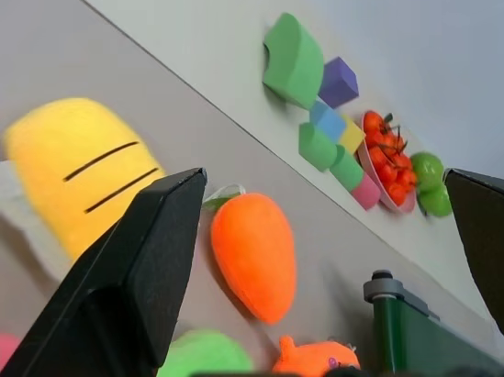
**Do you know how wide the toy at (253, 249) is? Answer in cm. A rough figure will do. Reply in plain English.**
To fit around the toy at (253, 249), the fingers should spread 6 cm.

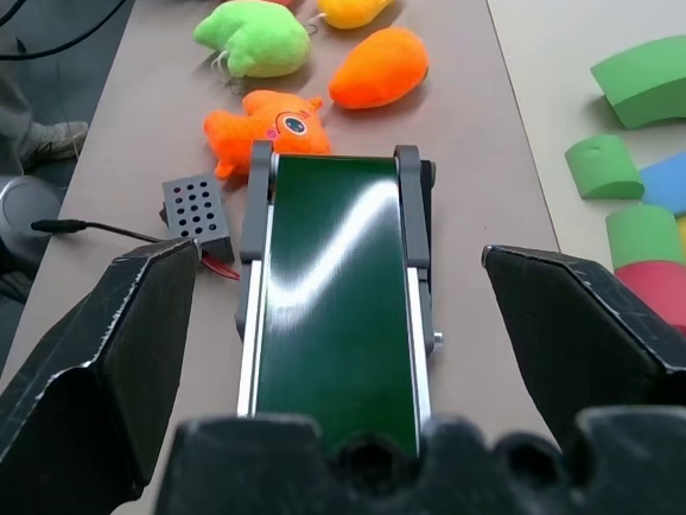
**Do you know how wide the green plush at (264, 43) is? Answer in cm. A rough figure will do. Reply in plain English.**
To fit around the green plush at (264, 43), the fingers should spread 9 cm.

